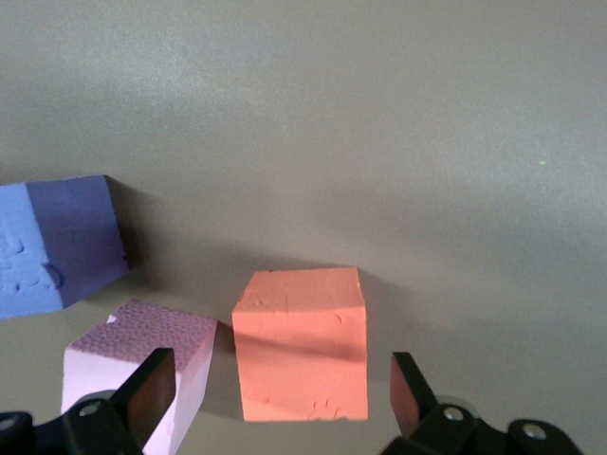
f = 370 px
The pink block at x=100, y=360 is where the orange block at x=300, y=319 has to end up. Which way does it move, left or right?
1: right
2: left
2: left
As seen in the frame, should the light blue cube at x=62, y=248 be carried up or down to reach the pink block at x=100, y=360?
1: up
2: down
2: down
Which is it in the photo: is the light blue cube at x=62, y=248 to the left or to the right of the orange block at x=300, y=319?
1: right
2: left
2: left
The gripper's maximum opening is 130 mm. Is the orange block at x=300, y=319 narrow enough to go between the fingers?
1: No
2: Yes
2: Yes
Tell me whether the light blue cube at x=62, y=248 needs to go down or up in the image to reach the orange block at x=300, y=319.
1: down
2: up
1: down
